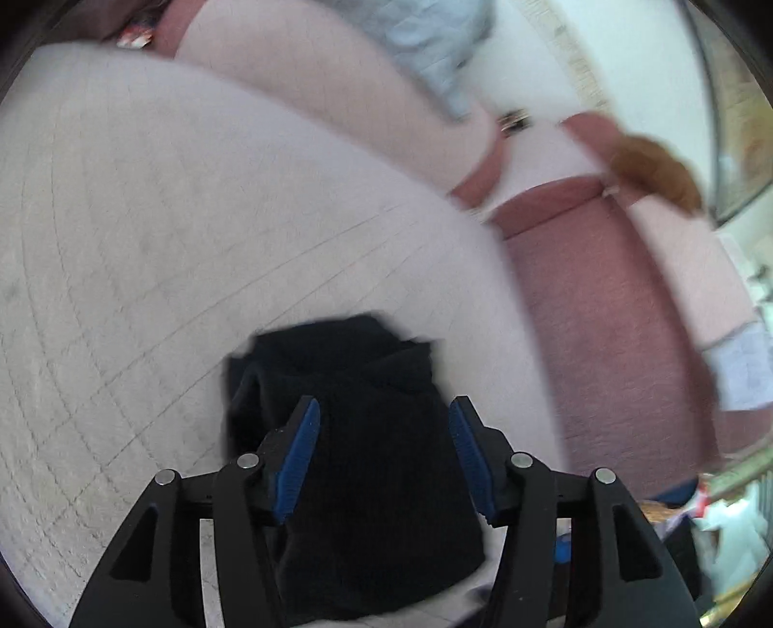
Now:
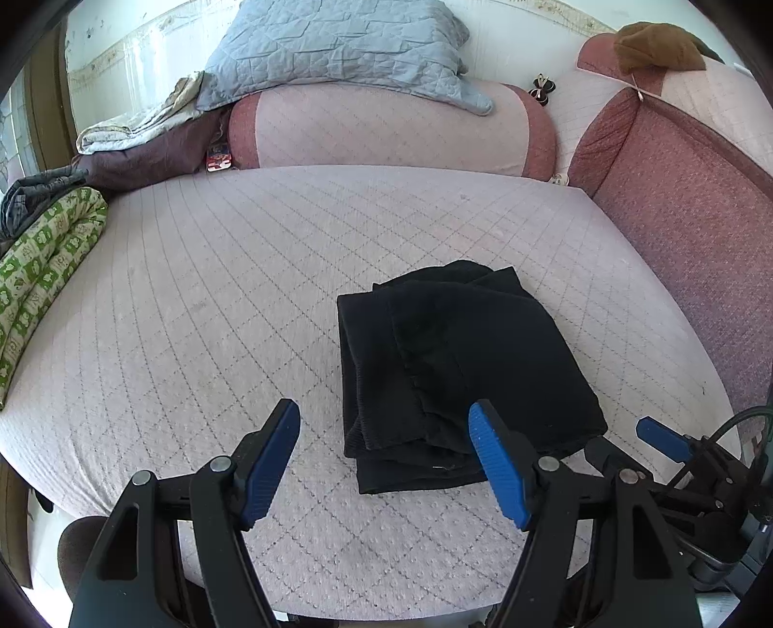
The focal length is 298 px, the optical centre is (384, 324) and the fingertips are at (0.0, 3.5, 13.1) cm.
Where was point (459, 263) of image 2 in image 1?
[363, 319]
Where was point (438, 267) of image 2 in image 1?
[339, 321]
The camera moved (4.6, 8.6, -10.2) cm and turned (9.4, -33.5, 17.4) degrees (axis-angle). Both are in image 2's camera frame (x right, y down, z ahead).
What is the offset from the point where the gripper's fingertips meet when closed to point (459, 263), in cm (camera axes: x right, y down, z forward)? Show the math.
In image 1: (363, 319)
Lens distortion: small
Corrected for the turn = (363, 319) rotated by (-9.4, 33.5, -17.4) degrees = (558, 349)
Shift in x = 558 − 459 = 99 px
Pixels from centre = 558 − 384 = 174 px
Depth = (focal length × move right − pixels from centre × move ahead) ÷ shift = (298 × 4.6 − 174 × (-10.2)) ÷ 99 = (1370.8 − (-1774.8)) ÷ 99 = 3145.6 ÷ 99 = 31.8 cm
Right of the camera ≈ 8.3 cm
Down from the camera ≈ -6.8 cm
From the fingertips = (right, down, depth) − fingertips = (8.3, -6.8, 31.8) − (0.0, 3.5, 13.1) = (8.3, -10.3, 18.7) cm
Between the fingers? no
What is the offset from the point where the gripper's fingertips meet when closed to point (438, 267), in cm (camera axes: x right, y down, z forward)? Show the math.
In image 1: (339, 321)
Lens distortion: small
Corrected for the turn = (339, 321) rotated by (-9.4, 33.5, -17.4) degrees = (530, 359)
Shift in x = 530 − 438 = 92 px
Pixels from centre = 530 − 384 = 146 px
Depth = (focal length × move right − pixels from centre × move ahead) ÷ shift = (298 × 4.6 − 146 × (-10.2)) ÷ 92 = (1370.8 − (-1489.2)) ÷ 92 = 2860 ÷ 92 = 31.1 cm
Right of the camera ≈ 5.7 cm
Down from the camera ≈ -6.1 cm
From the fingertips = (right, down, depth) − fingertips = (5.7, -6.1, 31.1) − (0.0, 3.5, 13.1) = (5.7, -9.6, 18.0) cm
Between the fingers? no
